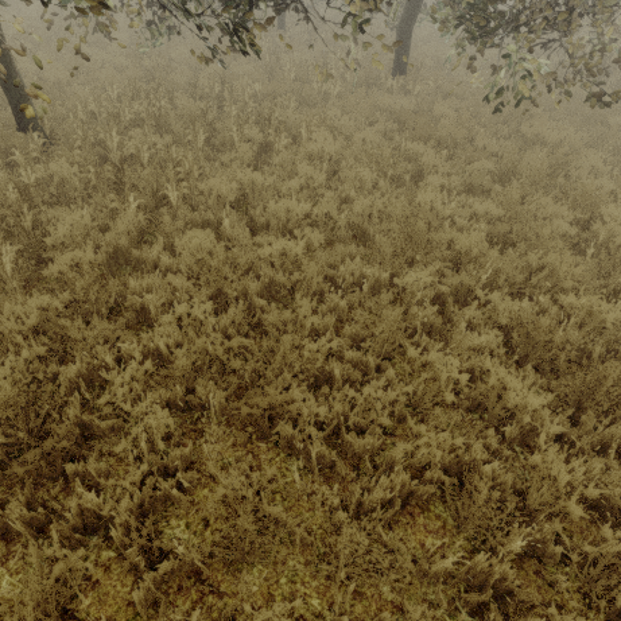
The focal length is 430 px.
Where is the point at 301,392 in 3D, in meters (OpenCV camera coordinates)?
(-0.09, 0.70, 3.55)

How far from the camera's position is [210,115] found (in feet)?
29.2

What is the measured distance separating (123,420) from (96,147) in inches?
234

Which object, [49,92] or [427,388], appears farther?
[49,92]

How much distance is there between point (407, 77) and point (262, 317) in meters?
10.7

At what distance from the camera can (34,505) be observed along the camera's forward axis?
3008mm

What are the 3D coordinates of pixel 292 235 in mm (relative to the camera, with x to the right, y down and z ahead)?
(-274, -1052, 6278)

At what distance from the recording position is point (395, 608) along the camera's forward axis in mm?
2797

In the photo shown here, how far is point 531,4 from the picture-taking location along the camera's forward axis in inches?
308

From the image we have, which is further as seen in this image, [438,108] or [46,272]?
[438,108]

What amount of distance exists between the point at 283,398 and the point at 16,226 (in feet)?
13.6

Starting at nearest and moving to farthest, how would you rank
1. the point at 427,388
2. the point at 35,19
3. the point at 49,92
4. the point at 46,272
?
1. the point at 427,388
2. the point at 46,272
3. the point at 49,92
4. the point at 35,19

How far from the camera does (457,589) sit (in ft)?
9.65

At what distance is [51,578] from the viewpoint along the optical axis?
86.8 inches

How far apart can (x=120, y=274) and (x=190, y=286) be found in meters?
1.31

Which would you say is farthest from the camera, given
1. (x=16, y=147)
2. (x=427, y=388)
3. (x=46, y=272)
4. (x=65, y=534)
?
(x=16, y=147)

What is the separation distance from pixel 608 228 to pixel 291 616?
6454mm

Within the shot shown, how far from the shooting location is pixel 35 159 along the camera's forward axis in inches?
280

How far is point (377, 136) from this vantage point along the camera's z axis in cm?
967

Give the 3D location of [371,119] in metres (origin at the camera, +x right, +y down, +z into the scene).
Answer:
(1.30, -4.21, 10.12)

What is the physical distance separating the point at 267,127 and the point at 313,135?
1024 mm

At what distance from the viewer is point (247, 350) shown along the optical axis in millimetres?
4417

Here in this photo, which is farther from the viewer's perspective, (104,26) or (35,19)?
(35,19)
